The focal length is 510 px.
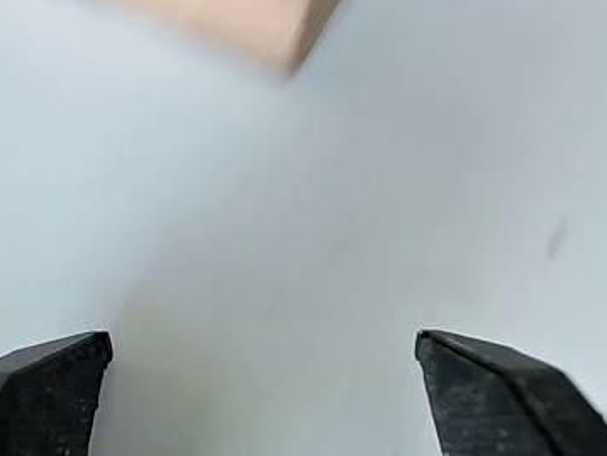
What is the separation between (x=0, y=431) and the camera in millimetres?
58

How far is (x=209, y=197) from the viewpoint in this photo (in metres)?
0.115

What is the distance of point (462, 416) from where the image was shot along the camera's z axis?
8.0 cm

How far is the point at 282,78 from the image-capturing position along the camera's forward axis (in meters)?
0.135

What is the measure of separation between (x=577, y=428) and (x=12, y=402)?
7.1 cm

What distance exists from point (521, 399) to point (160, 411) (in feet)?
0.202

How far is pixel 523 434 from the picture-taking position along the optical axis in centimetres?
6.5

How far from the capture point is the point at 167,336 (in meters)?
0.099

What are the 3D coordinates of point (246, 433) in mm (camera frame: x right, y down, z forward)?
(-11, 39, 93)

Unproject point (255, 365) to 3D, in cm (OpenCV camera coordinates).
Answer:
(-1.0, 2.7, 10.0)

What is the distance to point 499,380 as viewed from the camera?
7.3cm

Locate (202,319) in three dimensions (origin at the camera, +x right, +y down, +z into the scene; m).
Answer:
(-0.021, 0.019, 0.102)

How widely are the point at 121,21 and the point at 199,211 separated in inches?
2.14

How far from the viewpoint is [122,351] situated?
0.313 feet

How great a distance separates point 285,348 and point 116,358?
34 millimetres

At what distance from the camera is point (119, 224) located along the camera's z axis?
0.352ft
